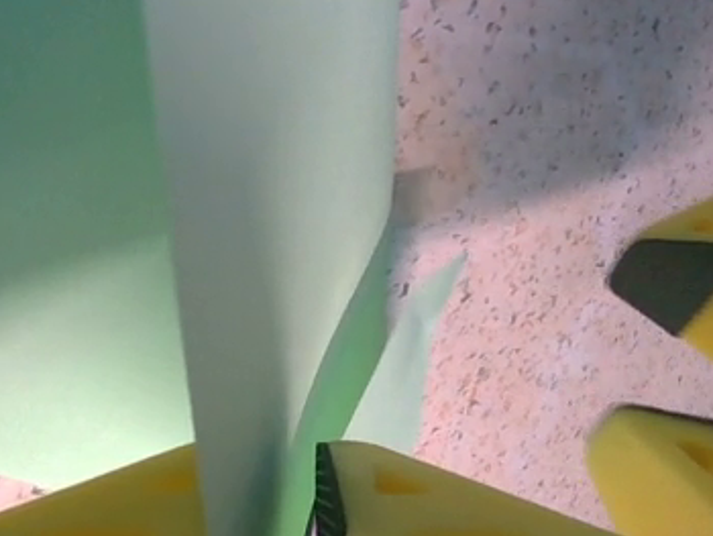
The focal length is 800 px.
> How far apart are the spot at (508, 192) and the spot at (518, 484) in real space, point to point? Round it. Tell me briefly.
Around 11 cm.
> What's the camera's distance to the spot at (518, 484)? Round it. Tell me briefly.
That's 25 cm.
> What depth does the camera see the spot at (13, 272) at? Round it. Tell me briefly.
About 10 cm from the camera.
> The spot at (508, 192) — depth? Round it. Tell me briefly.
19 cm, roughly.
